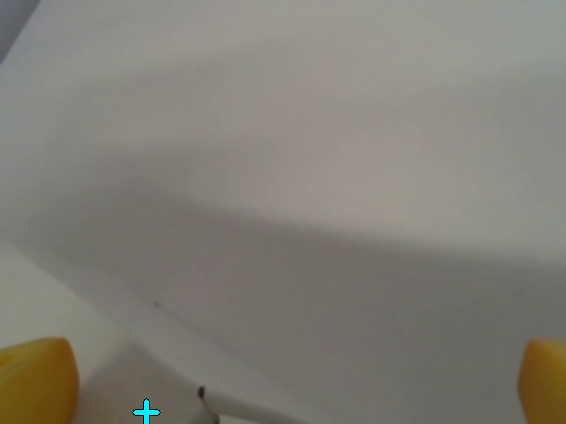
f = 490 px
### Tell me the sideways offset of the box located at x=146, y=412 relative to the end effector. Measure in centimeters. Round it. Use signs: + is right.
-3

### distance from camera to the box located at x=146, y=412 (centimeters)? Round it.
9

